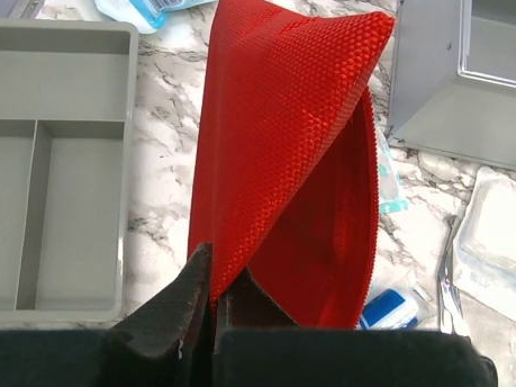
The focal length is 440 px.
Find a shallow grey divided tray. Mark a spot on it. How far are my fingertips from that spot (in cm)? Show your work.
Where the fingertips would meet: at (220, 253), depth ≈ 14.9 cm
Shallow grey divided tray: at (24, 228), depth ≈ 31.5 cm
Ahead = object depth − fingertip depth = 31.5 − 14.9 = 16.6 cm
Right of the fingertips ≈ -14.9 cm
Down from the fingertips ≈ 0.3 cm
Distance = √(ahead² + right² + down²) = √(16.6² + (-14.9)² + 0.3²) = 22.3 cm
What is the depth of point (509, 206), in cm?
36.5
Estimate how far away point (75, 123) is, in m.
0.343
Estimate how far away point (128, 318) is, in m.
0.086
